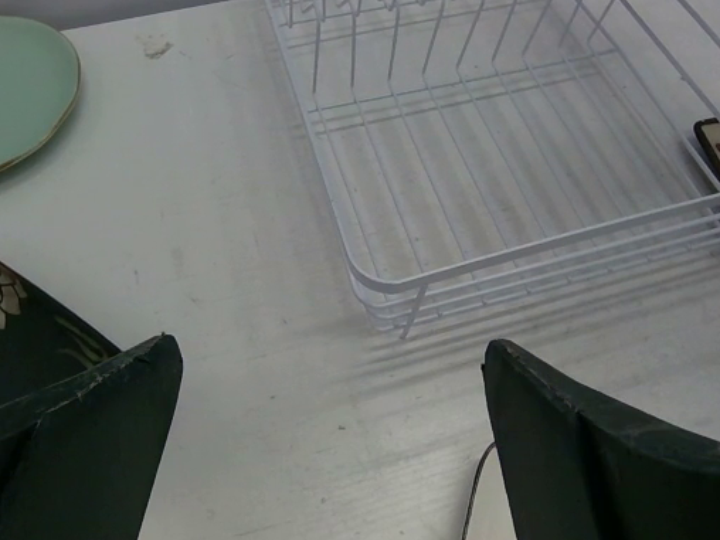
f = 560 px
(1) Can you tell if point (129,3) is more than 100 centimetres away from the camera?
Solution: No.
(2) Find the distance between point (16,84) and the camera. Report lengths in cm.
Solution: 47.4 centimetres.
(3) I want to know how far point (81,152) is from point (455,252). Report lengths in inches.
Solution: 12.1 inches.
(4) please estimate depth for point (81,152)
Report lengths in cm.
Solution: 44.5 centimetres.
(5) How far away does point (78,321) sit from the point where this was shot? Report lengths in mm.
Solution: 341 millimetres.
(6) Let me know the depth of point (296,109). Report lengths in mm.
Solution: 470 millimetres.
